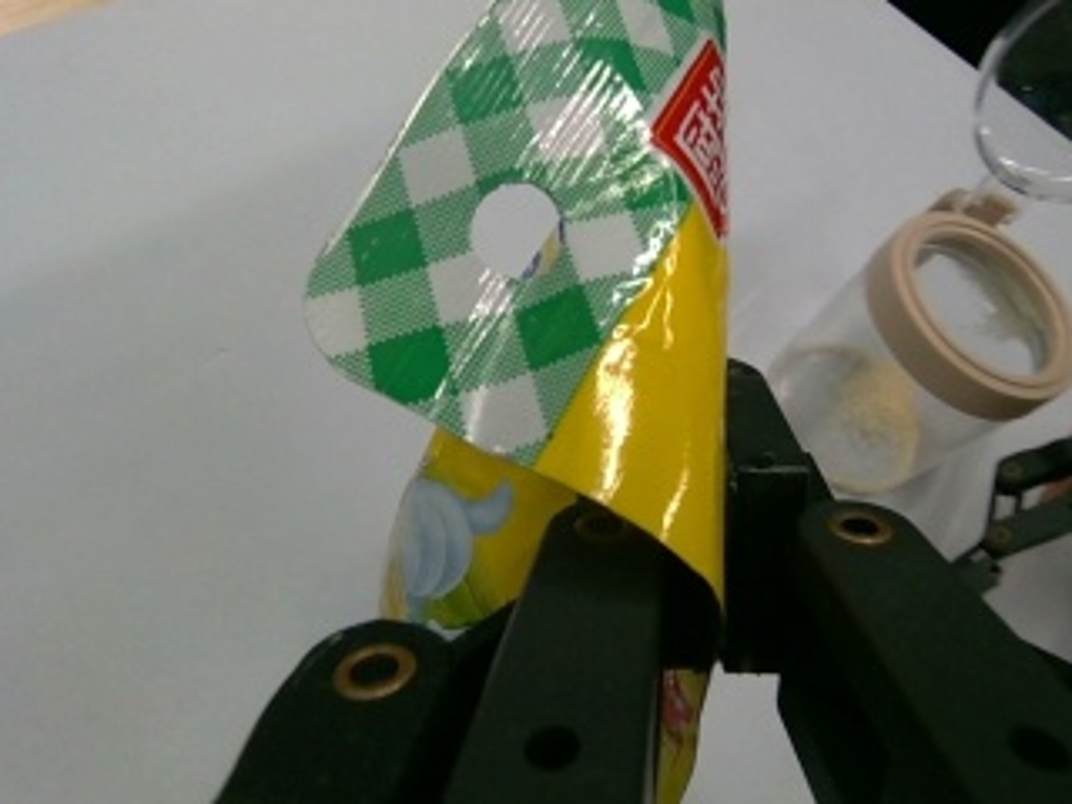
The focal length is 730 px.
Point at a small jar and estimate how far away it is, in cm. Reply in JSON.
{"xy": [936, 350], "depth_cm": 23.6}
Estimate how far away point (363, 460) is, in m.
0.252
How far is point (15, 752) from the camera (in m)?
0.188
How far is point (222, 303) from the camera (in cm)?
26.3
